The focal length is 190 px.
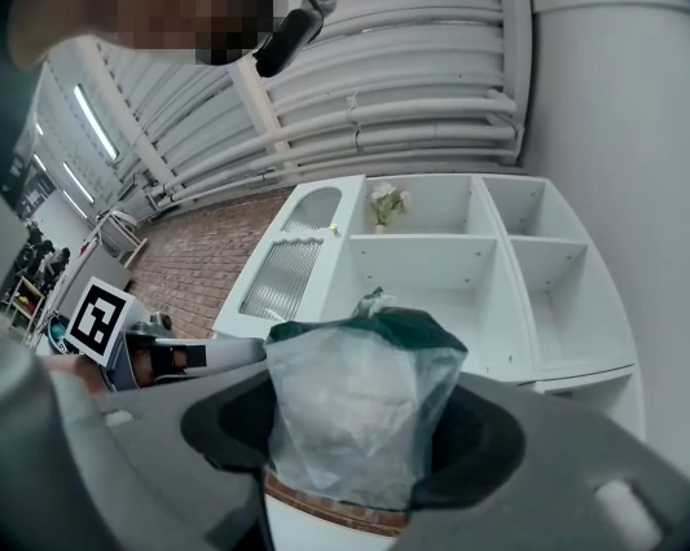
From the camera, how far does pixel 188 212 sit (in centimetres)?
231.9

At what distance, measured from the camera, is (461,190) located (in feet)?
2.185

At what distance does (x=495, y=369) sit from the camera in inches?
15.81

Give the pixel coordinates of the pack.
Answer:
(356, 406)

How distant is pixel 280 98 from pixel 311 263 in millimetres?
1855

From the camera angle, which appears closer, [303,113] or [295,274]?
[295,274]

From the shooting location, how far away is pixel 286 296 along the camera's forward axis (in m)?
0.498

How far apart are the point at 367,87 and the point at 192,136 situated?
2262 millimetres

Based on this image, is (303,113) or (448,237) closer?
(448,237)

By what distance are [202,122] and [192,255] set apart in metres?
1.652

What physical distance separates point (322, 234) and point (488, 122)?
1.476 m

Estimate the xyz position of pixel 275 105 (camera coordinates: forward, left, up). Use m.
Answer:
(1.414, 0.677, 1.592)

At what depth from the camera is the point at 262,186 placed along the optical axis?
1.781 metres

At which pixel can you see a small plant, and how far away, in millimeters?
(386, 202), 659 millimeters

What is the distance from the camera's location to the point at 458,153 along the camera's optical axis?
1.088 m

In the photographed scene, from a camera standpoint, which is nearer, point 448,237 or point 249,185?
point 448,237

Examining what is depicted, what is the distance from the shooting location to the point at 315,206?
720mm

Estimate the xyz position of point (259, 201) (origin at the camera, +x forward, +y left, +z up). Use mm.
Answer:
(1738, 835, 714)

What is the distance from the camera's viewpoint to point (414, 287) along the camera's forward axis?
68.6 centimetres
